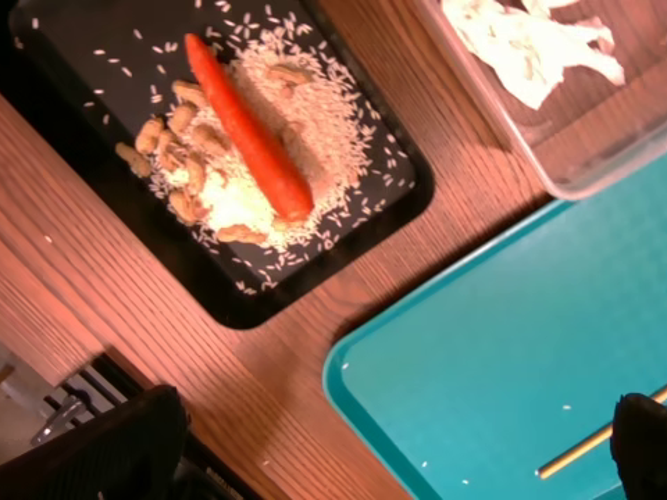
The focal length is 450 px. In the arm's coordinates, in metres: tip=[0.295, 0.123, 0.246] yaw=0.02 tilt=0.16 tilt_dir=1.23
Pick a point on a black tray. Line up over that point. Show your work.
Black tray: at (82, 27)
Where the gripper would land: (379, 195)
Error right in the picture ≈ -0.194 m
Error up in the picture ≈ 0.112 m
Picture right, in the arm's axes = (cos(yaw), sin(yaw)) = (cos(0.02), sin(0.02)) = (1.000, 0.020)
Picture up, in the arm's axes = (-sin(yaw), cos(yaw)) = (-0.020, 1.000)
Move = error right × picture right + error up × picture up = -0.194 × (1.000, 0.020) + 0.112 × (-0.020, 1.000) = (-0.196, 0.108) m
Goal = tip + move = (0.295, 0.123) + (-0.196, 0.108) = (0.099, 0.231) m
Length of the move = √((-0.196)² + 0.108²) = 0.224 m
Already lined up (within 0.02 m)? 0.224 ≥ 0.02, so no
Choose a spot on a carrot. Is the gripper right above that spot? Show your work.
Carrot: at (280, 179)
Where the gripper would land: (379, 195)
Error right in the picture ≈ -0.066 m
Error up in the picture ≈ 0.017 m
Picture right, in the arm's axes = (cos(yaw), sin(yaw)) = (cos(0.02), sin(0.02)) = (1.000, 0.020)
Picture up, in the arm's axes = (-sin(yaw), cos(yaw)) = (-0.020, 1.000)
Move = error right × picture right + error up × picture up = -0.066 × (1.000, 0.020) + 0.017 × (-0.020, 1.000) = (-0.066, 0.016) m
Goal = tip + move = (0.295, 0.123) + (-0.066, 0.016) = (0.229, 0.139) m
Length of the move = √((-0.066)² + 0.016²) = 0.068 m
Lined up (within 0.02 m)? 0.068 ≥ 0.02, so no
